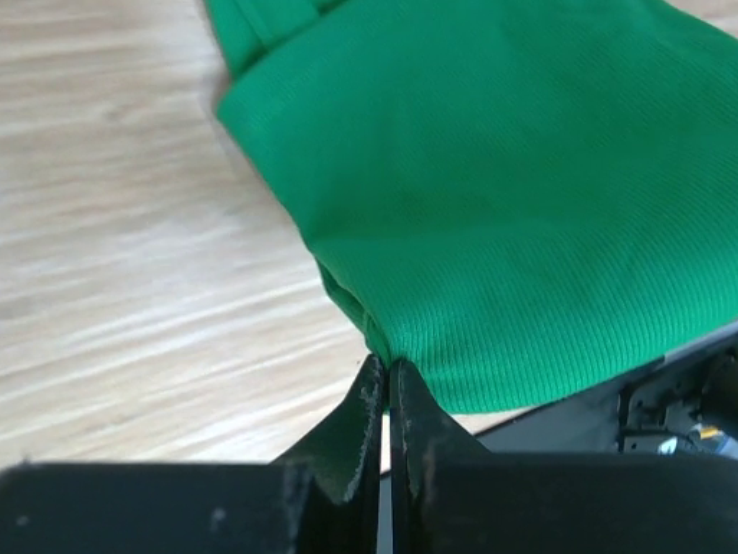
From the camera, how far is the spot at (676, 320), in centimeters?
14.4 cm.
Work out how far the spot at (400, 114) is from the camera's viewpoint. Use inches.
8.3 in.
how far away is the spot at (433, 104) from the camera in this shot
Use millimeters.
208 mm.
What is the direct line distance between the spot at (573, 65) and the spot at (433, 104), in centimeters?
5.1 cm.
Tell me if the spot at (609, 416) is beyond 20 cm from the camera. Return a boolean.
True
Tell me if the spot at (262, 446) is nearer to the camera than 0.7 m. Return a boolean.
True
